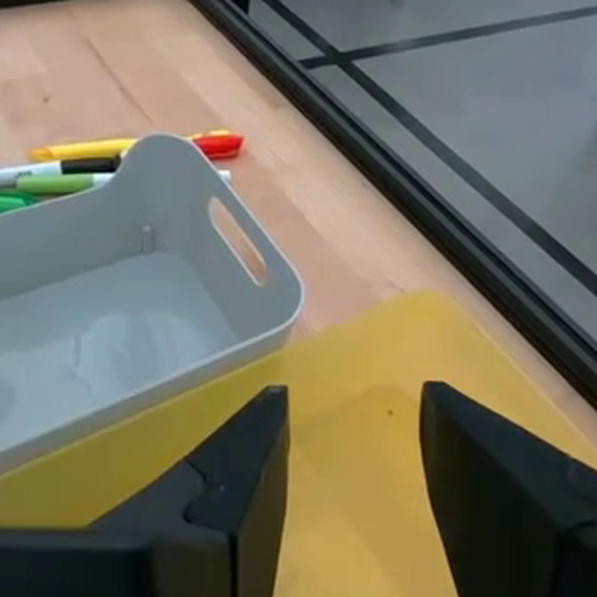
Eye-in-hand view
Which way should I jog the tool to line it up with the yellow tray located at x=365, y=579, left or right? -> Right, judging by the image.
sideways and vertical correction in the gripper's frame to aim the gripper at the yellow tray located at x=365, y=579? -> Go 2.1 centimeters to the right and 14.5 centimeters down.
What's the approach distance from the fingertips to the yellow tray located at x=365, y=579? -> 10.2 centimeters along the approach axis.
